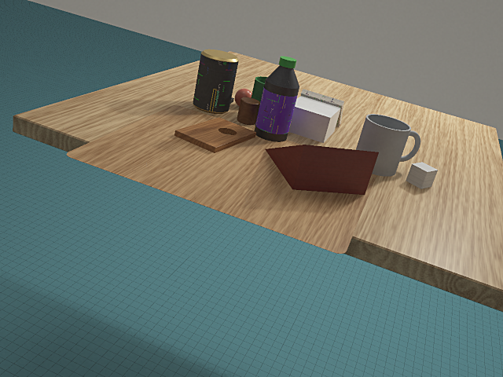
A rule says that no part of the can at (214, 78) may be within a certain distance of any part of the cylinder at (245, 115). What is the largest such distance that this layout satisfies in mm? about 28 millimetres
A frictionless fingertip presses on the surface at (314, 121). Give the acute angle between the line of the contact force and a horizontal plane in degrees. about 0°
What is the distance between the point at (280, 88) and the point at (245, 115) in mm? about 115 millimetres
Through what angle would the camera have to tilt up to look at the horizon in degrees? about 25°
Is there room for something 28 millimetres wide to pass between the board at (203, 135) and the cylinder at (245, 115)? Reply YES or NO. YES
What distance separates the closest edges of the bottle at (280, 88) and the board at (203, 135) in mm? about 9 millimetres
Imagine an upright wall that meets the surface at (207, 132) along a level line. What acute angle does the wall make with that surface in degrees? about 90°
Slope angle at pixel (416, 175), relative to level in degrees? about 90°
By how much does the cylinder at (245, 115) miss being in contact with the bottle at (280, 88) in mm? about 20 millimetres
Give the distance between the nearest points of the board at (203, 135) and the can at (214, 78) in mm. about 44 millimetres
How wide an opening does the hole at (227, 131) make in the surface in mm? about 33 millimetres
